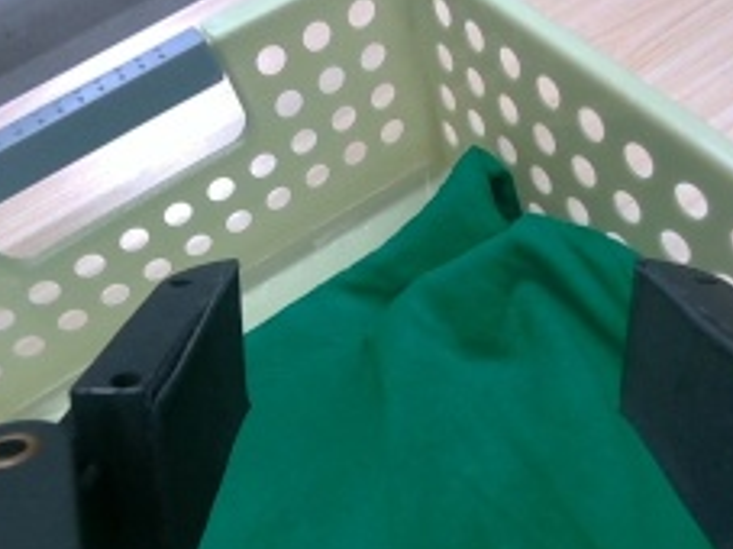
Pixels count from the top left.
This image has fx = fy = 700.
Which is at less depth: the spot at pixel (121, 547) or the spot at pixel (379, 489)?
The spot at pixel (121, 547).
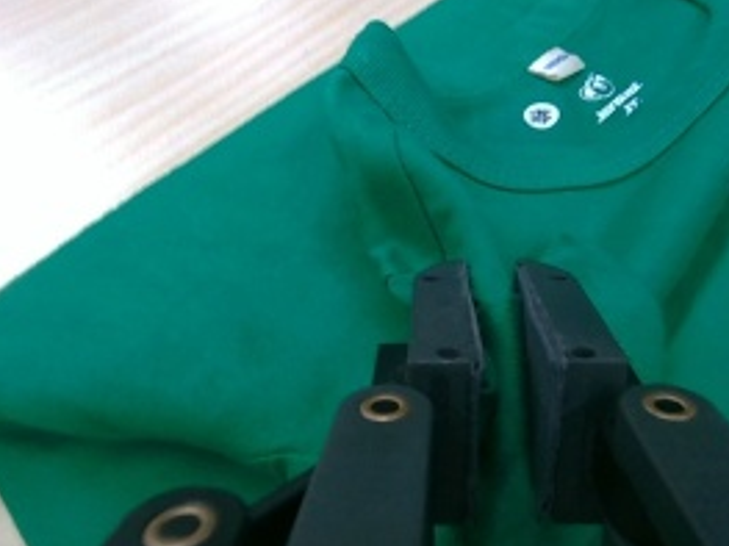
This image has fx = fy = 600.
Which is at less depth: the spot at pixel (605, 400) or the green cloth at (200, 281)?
The spot at pixel (605, 400).
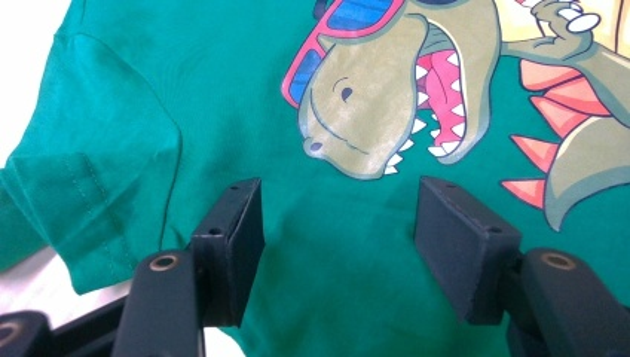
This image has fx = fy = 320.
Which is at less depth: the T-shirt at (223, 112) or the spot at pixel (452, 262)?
The spot at pixel (452, 262).
